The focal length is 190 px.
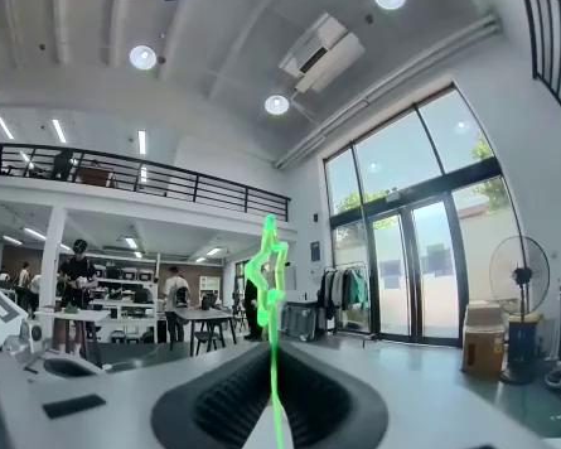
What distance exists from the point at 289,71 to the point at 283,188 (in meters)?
3.275

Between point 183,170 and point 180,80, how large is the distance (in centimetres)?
278.5

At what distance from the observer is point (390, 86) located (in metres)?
3.307

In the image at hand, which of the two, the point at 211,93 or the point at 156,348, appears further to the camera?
the point at 211,93

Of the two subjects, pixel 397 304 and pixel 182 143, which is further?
pixel 182 143

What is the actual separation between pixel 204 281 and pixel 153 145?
19.178 ft

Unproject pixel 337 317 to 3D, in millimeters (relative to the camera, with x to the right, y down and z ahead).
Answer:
(1359, 2162, 4076)

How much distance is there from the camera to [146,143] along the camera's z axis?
5.457 meters

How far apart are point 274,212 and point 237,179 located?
138.6 centimetres

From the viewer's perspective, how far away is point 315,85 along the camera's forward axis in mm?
3900

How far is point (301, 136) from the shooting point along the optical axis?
5775 millimetres

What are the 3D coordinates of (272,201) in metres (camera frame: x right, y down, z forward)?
(-0.217, -0.684, 5.551)

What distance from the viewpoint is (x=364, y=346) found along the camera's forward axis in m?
2.866

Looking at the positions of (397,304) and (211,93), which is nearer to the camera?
(397,304)

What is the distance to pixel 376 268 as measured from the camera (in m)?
3.590

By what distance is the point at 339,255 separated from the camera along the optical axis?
4420 mm

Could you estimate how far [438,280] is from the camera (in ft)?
8.539

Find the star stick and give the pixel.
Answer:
(274, 332)
